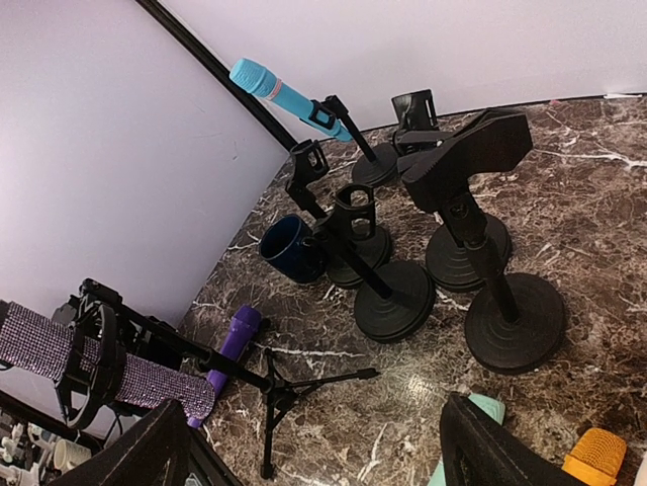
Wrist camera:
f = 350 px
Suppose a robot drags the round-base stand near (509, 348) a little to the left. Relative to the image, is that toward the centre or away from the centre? Toward the centre.
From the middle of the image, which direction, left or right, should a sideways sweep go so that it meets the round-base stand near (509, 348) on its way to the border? Right.
